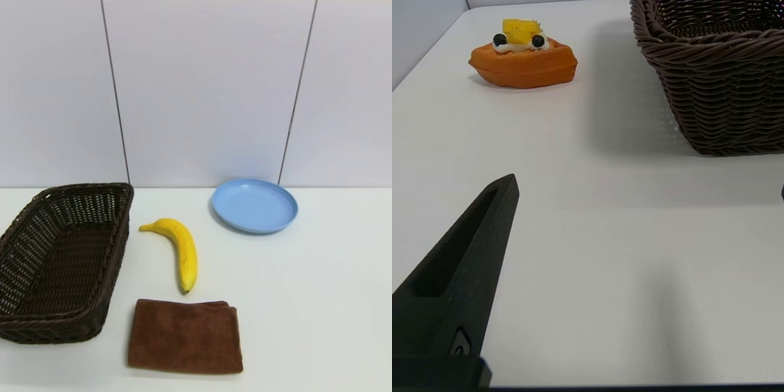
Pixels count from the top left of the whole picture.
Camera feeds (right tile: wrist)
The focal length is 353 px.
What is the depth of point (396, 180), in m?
0.28
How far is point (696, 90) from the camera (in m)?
0.22
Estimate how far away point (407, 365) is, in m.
0.06
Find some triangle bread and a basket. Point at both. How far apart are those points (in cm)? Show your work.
Triangle bread: at (522, 57), depth: about 34.8 cm
Basket: at (781, 104), depth: about 23.2 cm
Gap in the image plane: about 22.1 cm
Depth gap = 34.8 - 23.2 = 11.6 cm
Straight-line distance = sqrt(gap in the image plane^2 + depth gap^2) = sqrt(22.1^2 + 11.6^2) = 25.0 cm
